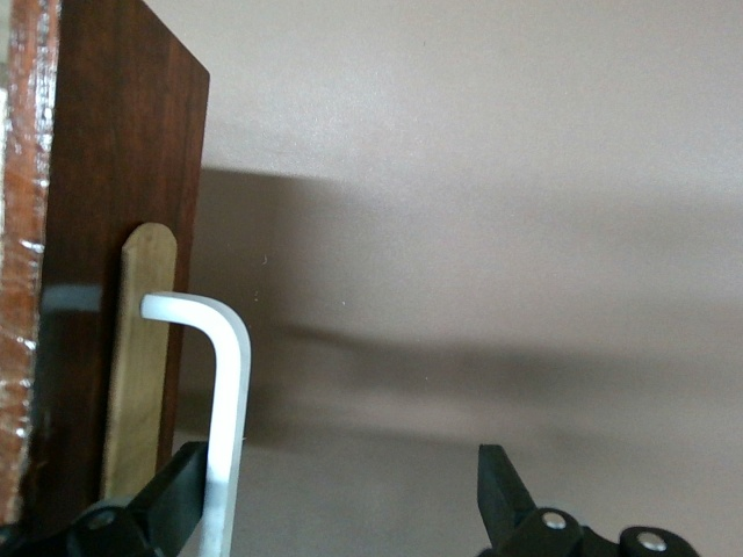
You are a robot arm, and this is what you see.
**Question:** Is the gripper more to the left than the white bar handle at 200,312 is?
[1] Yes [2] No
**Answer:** 2

